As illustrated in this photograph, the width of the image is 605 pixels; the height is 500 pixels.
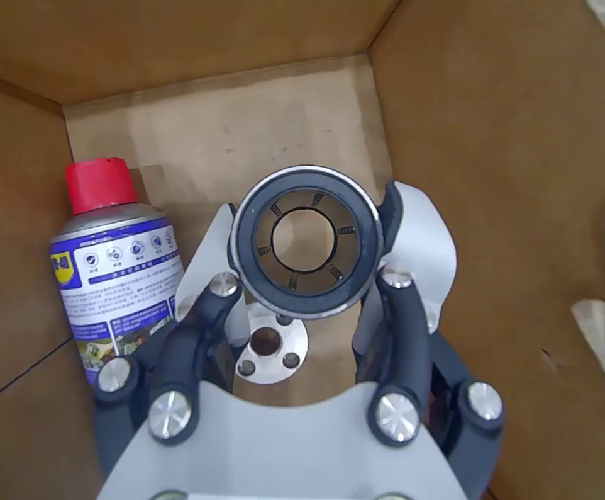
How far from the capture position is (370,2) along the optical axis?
5.32 inches

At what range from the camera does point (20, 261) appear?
14.1cm

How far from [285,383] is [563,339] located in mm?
176

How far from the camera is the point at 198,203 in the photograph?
203mm

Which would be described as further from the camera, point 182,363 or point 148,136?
point 148,136

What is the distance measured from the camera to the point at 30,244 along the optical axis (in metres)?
0.15

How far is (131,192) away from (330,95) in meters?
0.14

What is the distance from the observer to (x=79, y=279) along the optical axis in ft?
0.47

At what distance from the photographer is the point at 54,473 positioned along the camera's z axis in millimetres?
140

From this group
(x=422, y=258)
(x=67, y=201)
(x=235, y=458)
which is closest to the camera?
(x=235, y=458)

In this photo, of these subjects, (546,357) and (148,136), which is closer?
(546,357)

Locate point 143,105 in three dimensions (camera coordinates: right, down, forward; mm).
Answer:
(-107, -96, 187)

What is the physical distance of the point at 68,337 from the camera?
0.546ft

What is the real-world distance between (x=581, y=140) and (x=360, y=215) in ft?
0.22

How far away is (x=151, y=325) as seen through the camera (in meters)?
0.16

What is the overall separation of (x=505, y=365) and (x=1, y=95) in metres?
0.29

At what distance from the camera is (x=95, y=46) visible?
125mm

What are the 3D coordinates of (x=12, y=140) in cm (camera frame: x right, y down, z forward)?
(-15.2, -5.6, 14.1)

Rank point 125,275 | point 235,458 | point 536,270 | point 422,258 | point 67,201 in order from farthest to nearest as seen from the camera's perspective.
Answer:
point 67,201 > point 125,275 > point 536,270 > point 422,258 > point 235,458

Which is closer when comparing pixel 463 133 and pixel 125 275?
pixel 463 133

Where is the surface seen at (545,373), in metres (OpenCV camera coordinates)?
(0.097, 0.049, 0.122)

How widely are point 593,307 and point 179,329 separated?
0.12 meters

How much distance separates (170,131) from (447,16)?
6.79 inches
